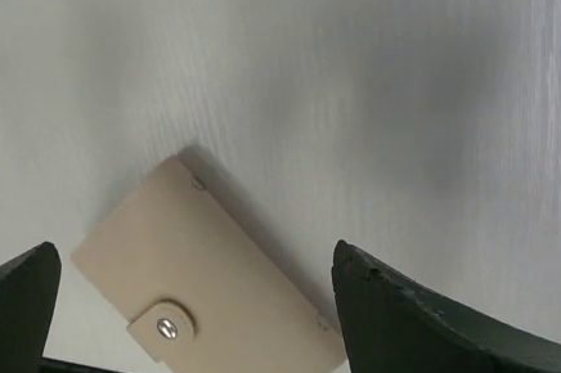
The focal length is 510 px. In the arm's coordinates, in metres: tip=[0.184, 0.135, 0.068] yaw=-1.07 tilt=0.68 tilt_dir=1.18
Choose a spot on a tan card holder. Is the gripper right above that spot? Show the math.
Tan card holder: at (210, 308)
Going straight down, the gripper lands at: (262, 191)
Offset right in the picture ≈ -0.013 m
Offset up in the picture ≈ -0.047 m
Picture right, in the arm's axes = (cos(yaw), sin(yaw)) = (cos(-1.07), sin(-1.07)) = (0.480, -0.877)
Picture up, in the arm's axes = (-sin(yaw), cos(yaw)) = (0.877, 0.480)
Move = offset right × picture right + offset up × picture up = -0.013 × (0.480, -0.877) + (-0.047) × (0.877, 0.480) = (-0.047, -0.011) m
Goal = tip + move = (0.184, 0.135) + (-0.047, -0.011) = (0.137, 0.124) m
Distance to move = √((-0.047)² + (-0.011)²) = 0.048 m
Lined up (within 0.02 m)? 0.048 ≥ 0.02, so no
